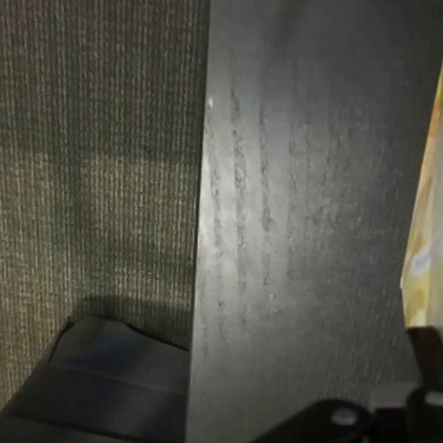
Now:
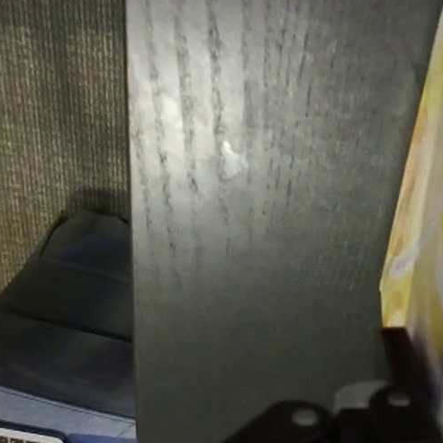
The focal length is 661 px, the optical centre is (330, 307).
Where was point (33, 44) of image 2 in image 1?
[50, 168]
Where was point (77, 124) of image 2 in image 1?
[87, 237]
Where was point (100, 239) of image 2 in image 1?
[105, 342]
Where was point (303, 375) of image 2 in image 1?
out of view
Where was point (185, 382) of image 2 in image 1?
out of view
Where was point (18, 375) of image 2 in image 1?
out of view
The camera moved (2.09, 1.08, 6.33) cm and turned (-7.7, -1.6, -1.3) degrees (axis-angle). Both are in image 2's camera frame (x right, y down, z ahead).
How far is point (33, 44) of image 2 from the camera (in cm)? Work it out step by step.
Match in image 1: (50, 168)
Lens distortion: small
Corrected for the turn = (50, 168) rotated by (7.7, 1.6, 1.3) degrees = (65, 68)
Parallax in x = 65 - 33 = 32 px
Pixels from centre = 65 - 330 = -265 px
Depth = (focal length × move right - pixels from centre × move ahead) / parallax = (661 × 2.09 - (-265) × 6.33) / 32 = (1381.49 - (-1677.45)) / 32 = 3058.94 / 32 = 95.6 cm
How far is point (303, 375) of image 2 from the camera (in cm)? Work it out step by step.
Match in image 1: out of view, so can't triangulate
Estimated depth ≈ 31.8 cm
